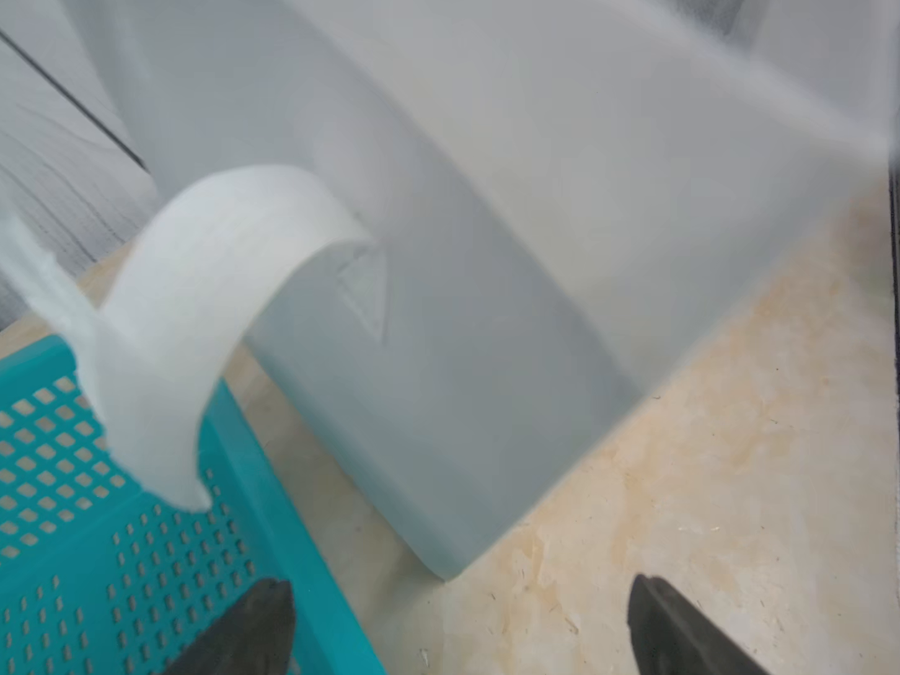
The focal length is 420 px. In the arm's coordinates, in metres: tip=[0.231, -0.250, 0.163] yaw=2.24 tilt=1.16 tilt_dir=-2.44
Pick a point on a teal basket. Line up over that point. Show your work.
Teal basket: pixel (25, 582)
Where the gripper would land: (472, 657)
Offset right in the image ≈ -0.259 m
Offset up in the image ≈ 0.035 m
Image right, in the arm's axes = (cos(yaw), sin(yaw)) = (cos(2.24), sin(2.24)) = (-0.620, 0.784)
Image up, in the arm's axes = (-sin(yaw), cos(yaw)) = (-0.784, -0.620)
Move = offset right × image right + offset up × image up = -0.259 × (-0.620, 0.784) + 0.035 × (-0.784, -0.620) = (0.133, -0.225) m
New position = tip + move = (0.231, -0.250) + (0.133, -0.225) = (0.364, -0.475) m
Distance to move = √(0.133² + (-0.225)²) = 0.261 m
Lined up to begin with (within 0.02 m)? 0.261 ≥ 0.02, so no
